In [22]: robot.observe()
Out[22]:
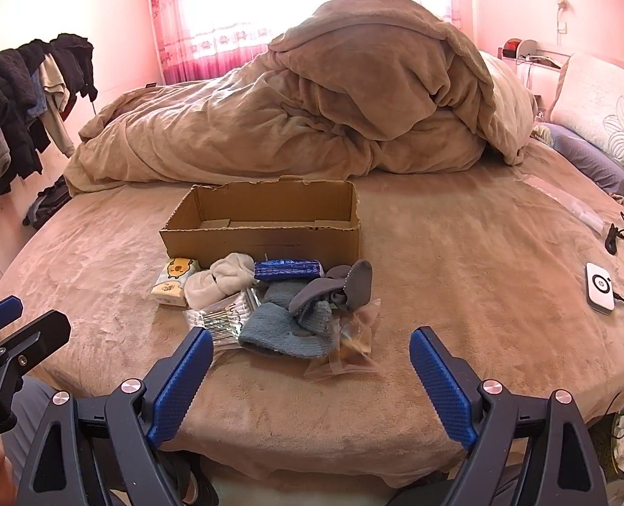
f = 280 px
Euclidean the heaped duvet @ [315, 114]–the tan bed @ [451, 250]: 14.6 inches
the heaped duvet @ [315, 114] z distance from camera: 20.4 inches
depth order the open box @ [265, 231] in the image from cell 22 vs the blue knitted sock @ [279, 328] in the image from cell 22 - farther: The open box
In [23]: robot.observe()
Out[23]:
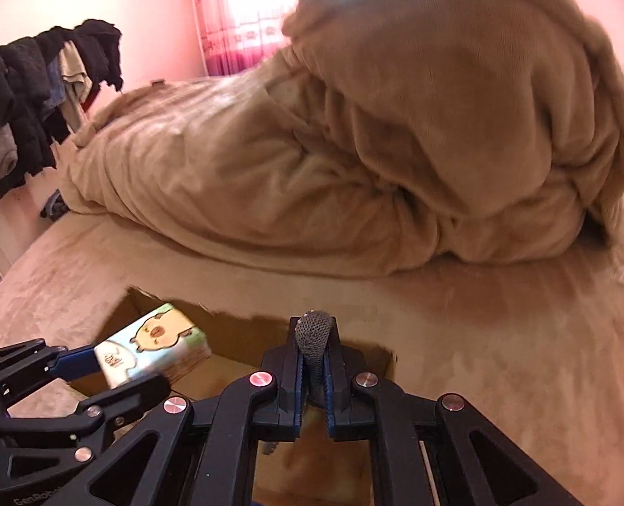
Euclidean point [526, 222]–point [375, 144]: 8.4 inches
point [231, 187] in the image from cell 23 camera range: 12.0 inches
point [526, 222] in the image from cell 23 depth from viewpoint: 10.6 inches
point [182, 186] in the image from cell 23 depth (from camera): 13.2 inches
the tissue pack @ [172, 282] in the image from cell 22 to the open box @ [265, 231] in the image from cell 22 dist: 5.3 inches
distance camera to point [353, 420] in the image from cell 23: 2.5 inches
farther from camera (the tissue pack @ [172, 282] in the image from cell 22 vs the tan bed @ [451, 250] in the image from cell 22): The tan bed
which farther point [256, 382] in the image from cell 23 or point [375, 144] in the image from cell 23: Point [375, 144] in the image from cell 23
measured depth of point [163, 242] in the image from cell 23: 16.2 inches
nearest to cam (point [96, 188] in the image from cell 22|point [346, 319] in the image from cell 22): Point [346, 319] in the image from cell 22
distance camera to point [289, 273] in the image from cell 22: 11.4 inches
